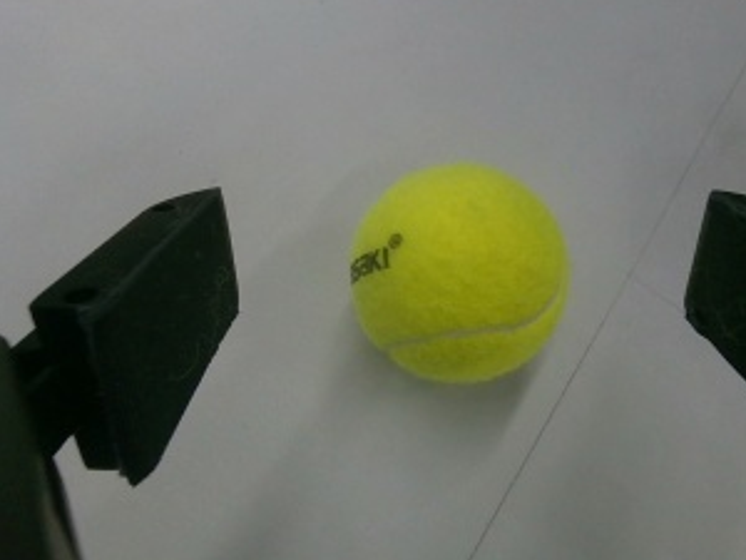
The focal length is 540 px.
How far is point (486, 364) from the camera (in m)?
0.15
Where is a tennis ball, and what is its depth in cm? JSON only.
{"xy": [458, 252], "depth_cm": 13.6}
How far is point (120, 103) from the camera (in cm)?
20.9
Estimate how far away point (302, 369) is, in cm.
17.7
